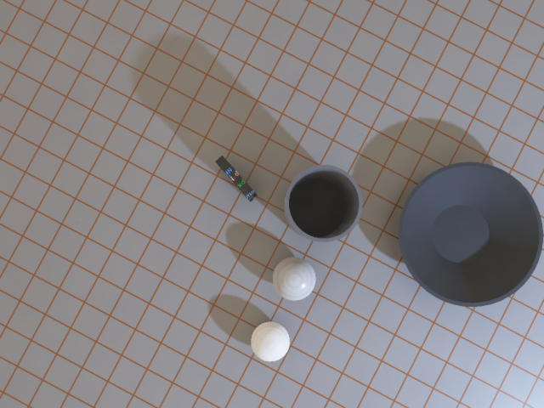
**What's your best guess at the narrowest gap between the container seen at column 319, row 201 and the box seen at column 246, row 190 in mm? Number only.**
32

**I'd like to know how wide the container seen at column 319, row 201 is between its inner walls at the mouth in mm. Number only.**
69

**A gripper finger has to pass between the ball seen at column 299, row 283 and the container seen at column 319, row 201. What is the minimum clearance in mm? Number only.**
23

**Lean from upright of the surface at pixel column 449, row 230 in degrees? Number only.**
90

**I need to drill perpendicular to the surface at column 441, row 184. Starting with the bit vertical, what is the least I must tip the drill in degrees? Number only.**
40

